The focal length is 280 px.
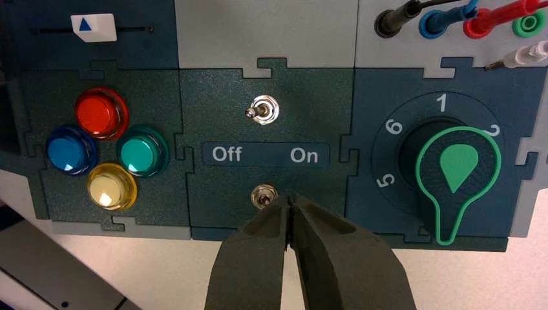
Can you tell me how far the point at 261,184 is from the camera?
0.17 m

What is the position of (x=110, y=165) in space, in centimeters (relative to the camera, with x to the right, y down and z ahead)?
(-10.1, 0.7, 17.0)

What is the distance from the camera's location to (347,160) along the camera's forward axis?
16.0 centimetres

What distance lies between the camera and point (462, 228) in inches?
6.45

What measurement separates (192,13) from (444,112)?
0.15m

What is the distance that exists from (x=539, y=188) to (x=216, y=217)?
0.19 m

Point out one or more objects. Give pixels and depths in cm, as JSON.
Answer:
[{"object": "bottom switch", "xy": [263, 196], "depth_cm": 16.7}, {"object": "green knob", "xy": [456, 175], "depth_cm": 13.7}]

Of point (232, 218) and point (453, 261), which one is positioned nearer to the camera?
point (232, 218)

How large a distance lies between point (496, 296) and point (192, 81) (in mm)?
268

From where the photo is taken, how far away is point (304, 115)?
0.513 feet

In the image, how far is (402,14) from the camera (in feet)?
0.39

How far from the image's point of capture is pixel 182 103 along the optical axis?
0.16m

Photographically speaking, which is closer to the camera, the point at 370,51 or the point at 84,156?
the point at 370,51

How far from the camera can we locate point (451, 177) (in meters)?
0.14

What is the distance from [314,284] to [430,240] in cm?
10.4

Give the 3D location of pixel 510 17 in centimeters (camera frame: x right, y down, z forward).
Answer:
(10.3, -5.9, 11.8)

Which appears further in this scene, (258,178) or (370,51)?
(258,178)

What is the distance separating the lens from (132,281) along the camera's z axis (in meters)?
0.25
